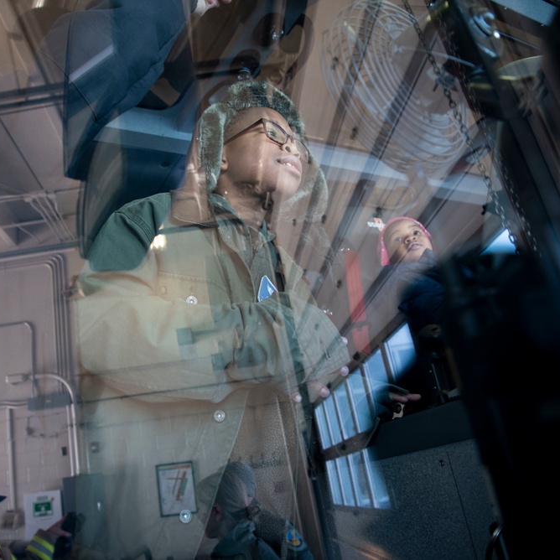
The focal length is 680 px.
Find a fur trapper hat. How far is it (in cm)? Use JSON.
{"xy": [225, 119], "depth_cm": 119.2}
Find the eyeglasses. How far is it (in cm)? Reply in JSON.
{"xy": [277, 137], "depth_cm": 114.4}
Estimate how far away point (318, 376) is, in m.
0.937
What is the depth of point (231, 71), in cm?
136.3
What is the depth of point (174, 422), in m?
0.847
